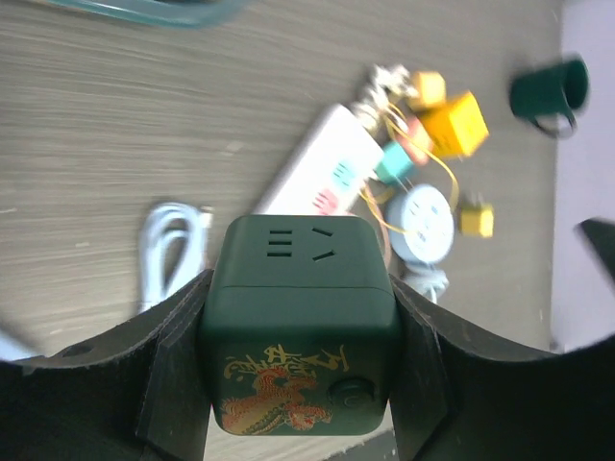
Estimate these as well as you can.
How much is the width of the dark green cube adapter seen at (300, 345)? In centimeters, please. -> 5.1 cm
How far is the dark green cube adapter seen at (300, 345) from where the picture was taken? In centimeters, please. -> 9.5 cm
